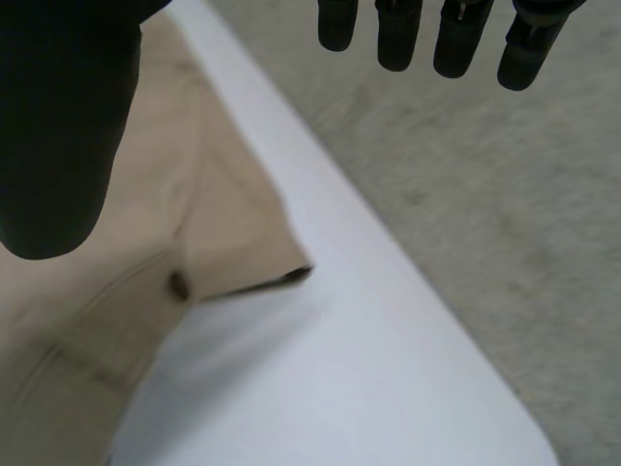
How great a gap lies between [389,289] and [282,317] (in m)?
0.232

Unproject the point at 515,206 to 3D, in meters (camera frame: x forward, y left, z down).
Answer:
(0.621, -0.301, -0.038)

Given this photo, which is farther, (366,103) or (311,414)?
(366,103)

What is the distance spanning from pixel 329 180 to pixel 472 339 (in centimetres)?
34.3

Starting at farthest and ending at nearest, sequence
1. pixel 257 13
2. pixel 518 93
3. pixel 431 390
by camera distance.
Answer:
pixel 257 13, pixel 518 93, pixel 431 390

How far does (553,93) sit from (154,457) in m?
0.620

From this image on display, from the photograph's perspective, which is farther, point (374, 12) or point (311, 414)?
point (374, 12)

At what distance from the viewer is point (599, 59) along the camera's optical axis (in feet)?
1.767

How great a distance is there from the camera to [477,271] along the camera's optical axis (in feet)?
2.177

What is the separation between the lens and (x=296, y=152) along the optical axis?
65.4cm

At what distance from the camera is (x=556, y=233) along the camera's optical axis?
0.601m

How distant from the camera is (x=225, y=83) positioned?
2.053 ft

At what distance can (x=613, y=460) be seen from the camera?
620mm

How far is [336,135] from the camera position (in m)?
0.734

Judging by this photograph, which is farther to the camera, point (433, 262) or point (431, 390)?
point (433, 262)

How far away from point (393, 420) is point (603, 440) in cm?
42.4

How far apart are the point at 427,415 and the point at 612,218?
37.1 cm

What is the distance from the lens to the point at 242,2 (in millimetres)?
772

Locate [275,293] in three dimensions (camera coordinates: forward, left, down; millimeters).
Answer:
(408, 33, 57)

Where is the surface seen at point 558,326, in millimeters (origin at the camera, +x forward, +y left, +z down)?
(623, -365, 137)

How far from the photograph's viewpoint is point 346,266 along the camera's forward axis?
0.541 meters

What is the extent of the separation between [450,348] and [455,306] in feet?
0.333

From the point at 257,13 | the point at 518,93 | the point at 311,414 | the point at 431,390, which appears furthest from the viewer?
the point at 257,13
